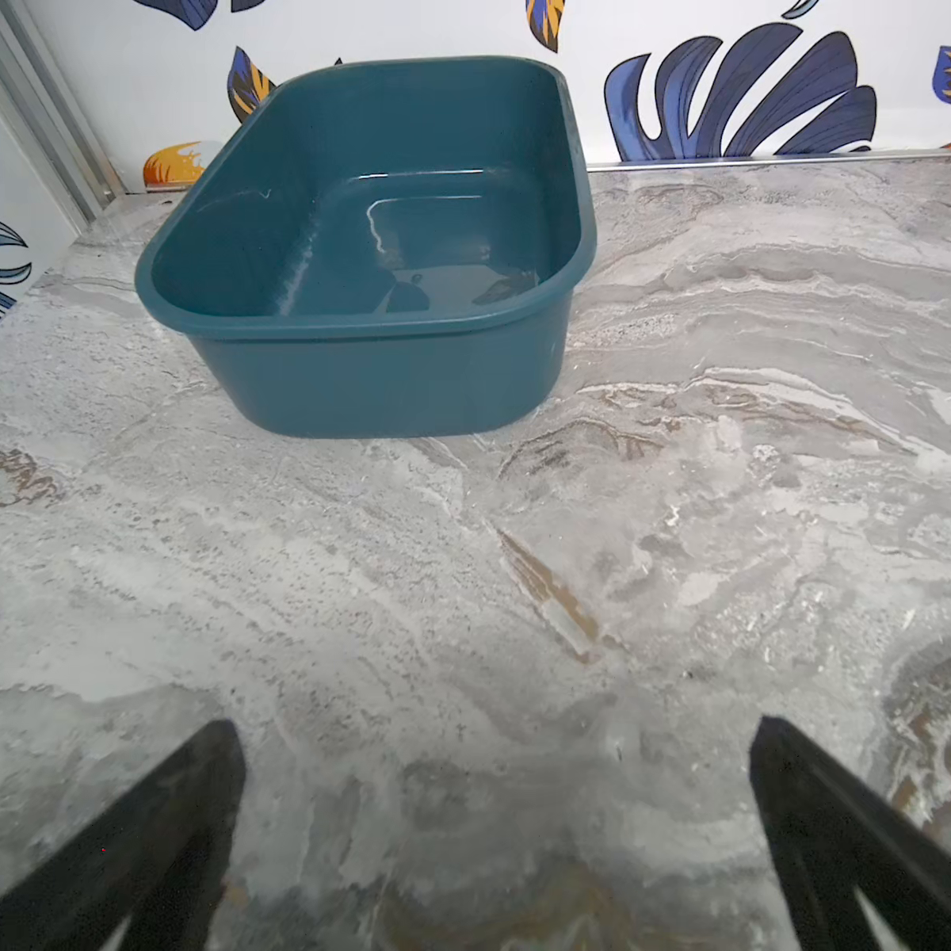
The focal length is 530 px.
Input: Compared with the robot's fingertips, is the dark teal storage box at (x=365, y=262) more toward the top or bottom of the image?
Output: top
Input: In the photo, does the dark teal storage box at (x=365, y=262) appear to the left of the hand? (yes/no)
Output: yes
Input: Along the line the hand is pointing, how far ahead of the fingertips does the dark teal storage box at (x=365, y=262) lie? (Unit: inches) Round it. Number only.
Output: 10
